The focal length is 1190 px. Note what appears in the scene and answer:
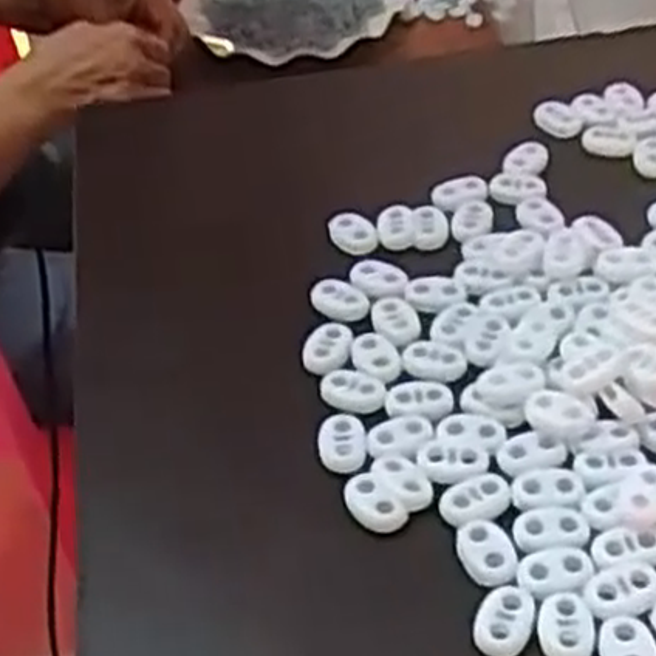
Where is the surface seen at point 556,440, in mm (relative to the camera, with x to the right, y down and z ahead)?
(72, 35, 370)

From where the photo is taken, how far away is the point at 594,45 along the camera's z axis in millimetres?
576

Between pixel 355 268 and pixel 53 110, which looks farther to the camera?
pixel 53 110

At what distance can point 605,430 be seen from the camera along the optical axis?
14.60 inches

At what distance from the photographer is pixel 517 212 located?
0.46 meters

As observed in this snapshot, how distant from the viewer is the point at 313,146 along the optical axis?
0.70 m

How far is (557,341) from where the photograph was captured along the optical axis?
39.7cm

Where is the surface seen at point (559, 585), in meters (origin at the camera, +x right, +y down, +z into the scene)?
(0.066, 0.073, 0.331)

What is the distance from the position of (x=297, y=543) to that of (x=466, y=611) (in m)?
0.06

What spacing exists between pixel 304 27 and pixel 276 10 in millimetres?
54

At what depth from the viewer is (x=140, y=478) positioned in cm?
40.0

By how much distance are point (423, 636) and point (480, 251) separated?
16.6 cm

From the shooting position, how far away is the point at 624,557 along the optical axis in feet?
1.10

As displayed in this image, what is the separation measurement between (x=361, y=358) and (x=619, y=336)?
87 mm

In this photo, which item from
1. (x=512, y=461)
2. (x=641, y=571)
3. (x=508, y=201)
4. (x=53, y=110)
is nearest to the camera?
(x=641, y=571)

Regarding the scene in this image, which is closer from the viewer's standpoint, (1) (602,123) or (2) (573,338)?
(2) (573,338)

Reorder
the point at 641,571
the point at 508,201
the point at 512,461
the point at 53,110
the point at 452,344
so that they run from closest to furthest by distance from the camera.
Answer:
the point at 641,571, the point at 512,461, the point at 452,344, the point at 508,201, the point at 53,110

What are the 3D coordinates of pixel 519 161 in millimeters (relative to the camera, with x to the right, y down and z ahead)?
(78, -67, 484)

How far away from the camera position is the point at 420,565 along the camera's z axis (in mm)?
345

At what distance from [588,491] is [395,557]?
0.204ft

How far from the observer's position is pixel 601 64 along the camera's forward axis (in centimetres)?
58.1

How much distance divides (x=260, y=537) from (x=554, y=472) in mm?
93

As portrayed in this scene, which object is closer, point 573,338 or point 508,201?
point 573,338
